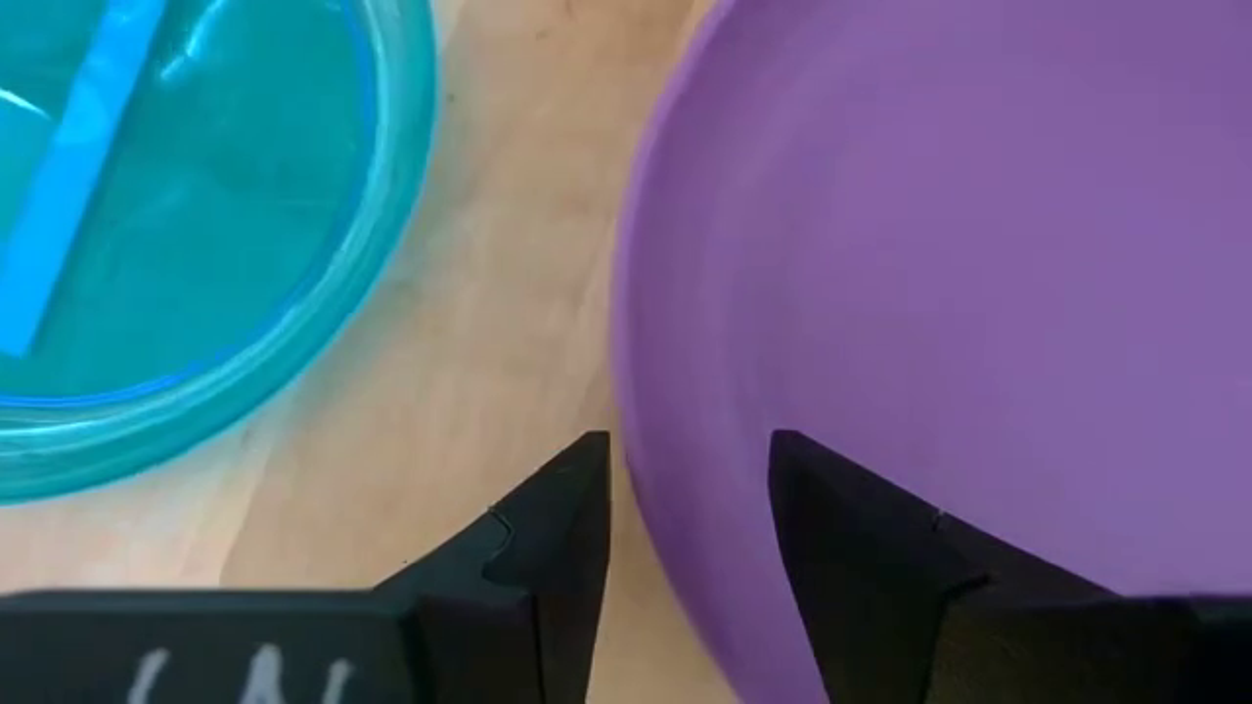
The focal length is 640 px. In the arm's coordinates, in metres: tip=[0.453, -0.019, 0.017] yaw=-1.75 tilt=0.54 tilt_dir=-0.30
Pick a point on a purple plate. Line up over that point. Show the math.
Purple plate: pixel (936, 253)
Where the gripper would land: (680, 469)
Gap right in the image ≈ 0.052 m
Gap up in the image ≈ 0.043 m
Image right, in the arm's axes = (cos(yaw), sin(yaw)) = (cos(-1.75), sin(-1.75)) = (-0.178, -0.984)
Image up, in the arm's axes = (-sin(yaw), cos(yaw)) = (0.984, -0.178)
Move = gap right × image right + gap up × image up = 0.052 × (-0.178, -0.984) + 0.043 × (0.984, -0.178) = (0.033, -0.059) m
Goal = tip + move = (0.453, -0.019) + (0.033, -0.059) = (0.486, -0.078) m
Length of the move = √(0.033² + (-0.059)²) = 0.068 m
Already lined up (within 0.02 m)? 0.068 ≥ 0.02, so no
